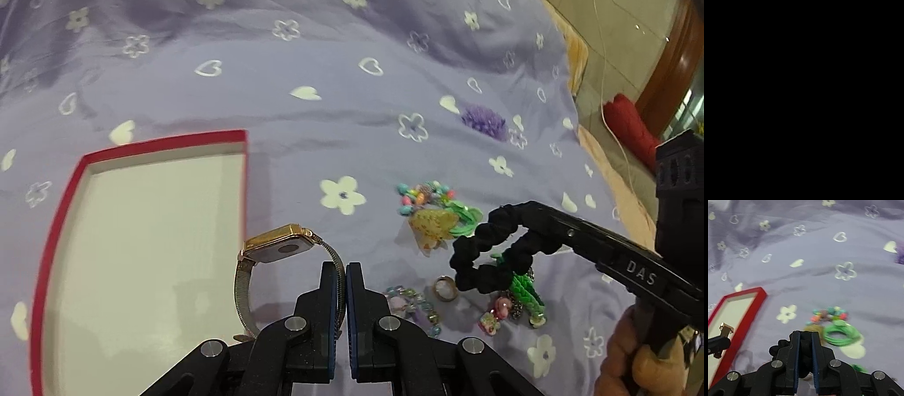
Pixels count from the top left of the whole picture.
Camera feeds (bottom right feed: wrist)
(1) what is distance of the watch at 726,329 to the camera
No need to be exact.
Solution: 0.21 metres.
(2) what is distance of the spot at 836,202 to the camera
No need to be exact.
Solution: 0.38 metres.
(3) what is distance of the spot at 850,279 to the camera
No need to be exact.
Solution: 0.27 metres.
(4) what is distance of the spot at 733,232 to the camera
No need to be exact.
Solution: 0.50 metres.
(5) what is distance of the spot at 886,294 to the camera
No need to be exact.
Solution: 0.21 metres.
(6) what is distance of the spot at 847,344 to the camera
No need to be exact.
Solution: 0.19 metres.
